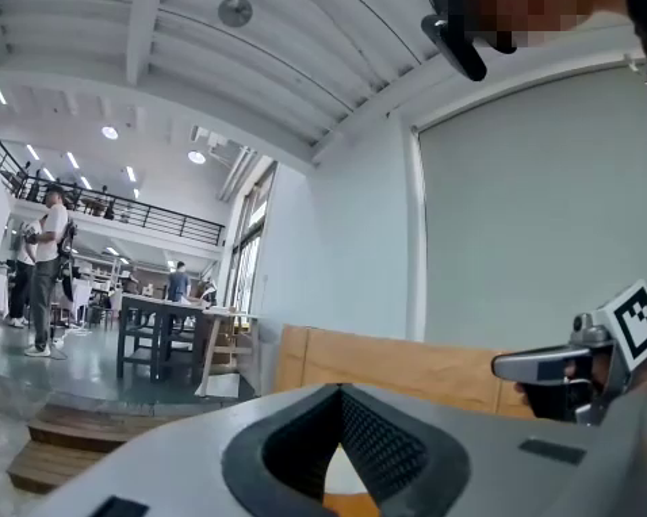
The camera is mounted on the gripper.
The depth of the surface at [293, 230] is 226cm.
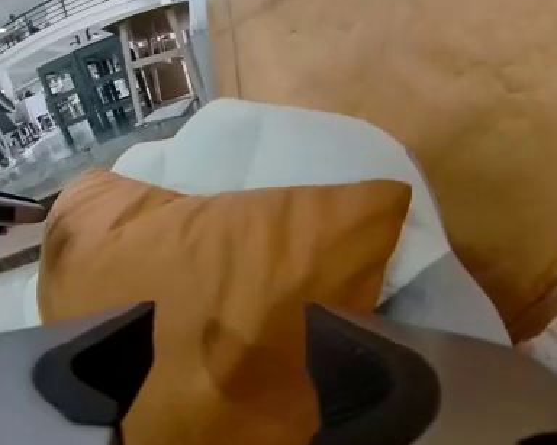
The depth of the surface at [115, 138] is 113cm.
